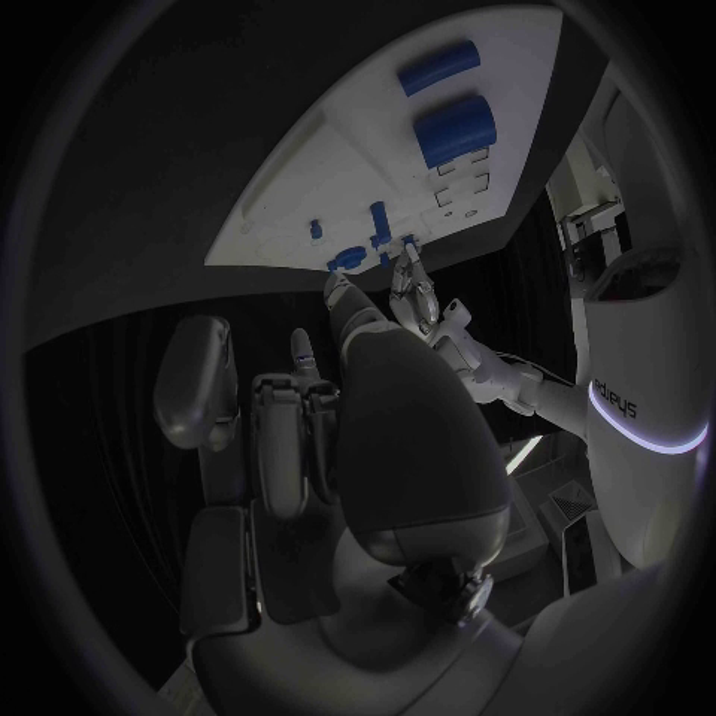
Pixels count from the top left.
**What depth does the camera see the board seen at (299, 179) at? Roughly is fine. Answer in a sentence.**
I'd estimate 5 inches.

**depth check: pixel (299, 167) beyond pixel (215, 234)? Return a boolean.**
False

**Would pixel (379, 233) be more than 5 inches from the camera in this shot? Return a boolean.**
True

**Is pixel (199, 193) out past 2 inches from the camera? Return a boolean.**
True

